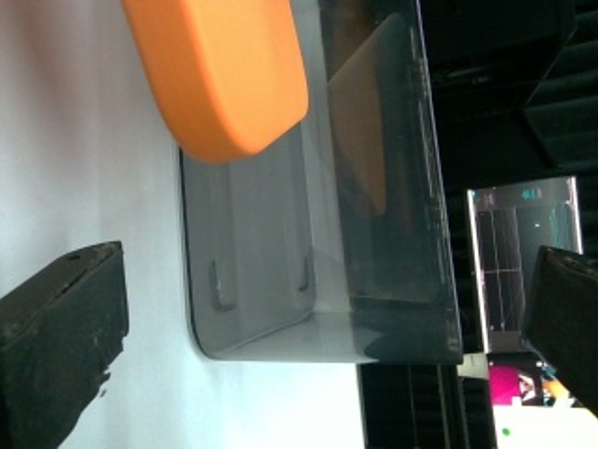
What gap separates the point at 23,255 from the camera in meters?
0.099

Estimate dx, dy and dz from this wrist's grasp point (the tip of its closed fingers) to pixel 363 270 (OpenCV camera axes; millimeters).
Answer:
(17, 7, 24)

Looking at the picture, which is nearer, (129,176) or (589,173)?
(129,176)

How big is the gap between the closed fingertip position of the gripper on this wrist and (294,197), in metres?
0.038

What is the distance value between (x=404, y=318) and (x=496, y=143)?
1684mm

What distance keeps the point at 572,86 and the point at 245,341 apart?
2135 mm

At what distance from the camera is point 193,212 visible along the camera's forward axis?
6.33 inches

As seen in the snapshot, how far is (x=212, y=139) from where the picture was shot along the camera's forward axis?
71 millimetres

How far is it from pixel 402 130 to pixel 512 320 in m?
1.561

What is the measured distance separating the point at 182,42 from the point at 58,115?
0.073 metres

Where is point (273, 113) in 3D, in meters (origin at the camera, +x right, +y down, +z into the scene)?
(-0.006, -0.025, 0.091)

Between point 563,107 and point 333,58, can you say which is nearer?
point 333,58

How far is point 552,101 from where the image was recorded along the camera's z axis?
1.817m

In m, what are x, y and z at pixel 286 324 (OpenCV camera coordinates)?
(-0.004, 0.036, 0.146)

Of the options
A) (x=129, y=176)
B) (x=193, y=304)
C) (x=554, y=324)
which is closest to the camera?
(x=554, y=324)

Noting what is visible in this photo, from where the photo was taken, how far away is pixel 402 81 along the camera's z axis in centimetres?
13.5

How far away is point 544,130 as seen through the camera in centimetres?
182.4

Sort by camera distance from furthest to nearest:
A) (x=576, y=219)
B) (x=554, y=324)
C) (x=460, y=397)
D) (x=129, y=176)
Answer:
(x=460, y=397) > (x=576, y=219) > (x=129, y=176) > (x=554, y=324)

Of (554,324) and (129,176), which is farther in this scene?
(129,176)

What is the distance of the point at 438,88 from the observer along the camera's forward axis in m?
1.772

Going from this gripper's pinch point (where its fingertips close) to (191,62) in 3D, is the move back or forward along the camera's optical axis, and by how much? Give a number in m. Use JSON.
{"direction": "back", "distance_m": 0.049}

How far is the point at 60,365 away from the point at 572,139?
215.6 cm

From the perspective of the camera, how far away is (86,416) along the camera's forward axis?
0.107 metres

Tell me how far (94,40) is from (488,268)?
1.565 metres

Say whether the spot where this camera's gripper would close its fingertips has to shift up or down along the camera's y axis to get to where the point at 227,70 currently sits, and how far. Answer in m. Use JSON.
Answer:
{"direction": "up", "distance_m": 0.035}

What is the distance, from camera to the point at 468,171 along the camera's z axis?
1529 mm

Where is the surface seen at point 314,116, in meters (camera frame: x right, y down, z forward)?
(0.005, -0.038, 0.144)
